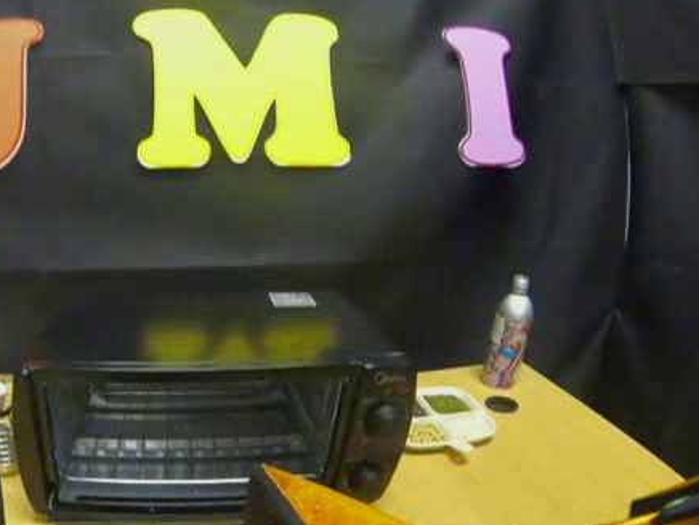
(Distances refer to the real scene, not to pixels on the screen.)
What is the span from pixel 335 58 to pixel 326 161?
191 mm

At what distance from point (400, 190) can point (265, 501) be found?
73.9 cm

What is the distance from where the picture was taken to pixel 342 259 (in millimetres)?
806

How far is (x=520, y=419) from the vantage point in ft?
2.087

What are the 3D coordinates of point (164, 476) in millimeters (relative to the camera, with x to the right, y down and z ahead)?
(-149, 219, 401)

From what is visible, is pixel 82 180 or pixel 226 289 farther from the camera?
pixel 226 289

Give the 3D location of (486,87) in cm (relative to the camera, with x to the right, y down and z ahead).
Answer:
(27.9, -34.4, 87.7)

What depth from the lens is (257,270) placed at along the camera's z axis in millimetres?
750

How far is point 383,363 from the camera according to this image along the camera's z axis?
0.396m

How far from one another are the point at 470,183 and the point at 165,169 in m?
0.520

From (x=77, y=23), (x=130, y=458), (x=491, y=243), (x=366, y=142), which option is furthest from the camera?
(x=491, y=243)

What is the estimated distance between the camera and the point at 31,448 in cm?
32.4

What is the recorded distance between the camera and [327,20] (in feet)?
2.479

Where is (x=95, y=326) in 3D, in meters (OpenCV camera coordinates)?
(-0.220, 0.066, 0.405)

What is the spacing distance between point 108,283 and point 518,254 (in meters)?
0.738

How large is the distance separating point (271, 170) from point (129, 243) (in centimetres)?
24.2

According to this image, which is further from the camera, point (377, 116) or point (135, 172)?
point (377, 116)

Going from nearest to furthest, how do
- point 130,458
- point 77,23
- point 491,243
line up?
point 130,458 → point 77,23 → point 491,243

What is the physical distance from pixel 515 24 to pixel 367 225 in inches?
22.00

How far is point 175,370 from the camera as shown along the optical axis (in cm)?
34.1

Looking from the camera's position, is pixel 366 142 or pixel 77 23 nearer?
pixel 77 23

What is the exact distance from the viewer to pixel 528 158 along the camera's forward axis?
3.075 feet

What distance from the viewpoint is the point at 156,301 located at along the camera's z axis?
499 mm
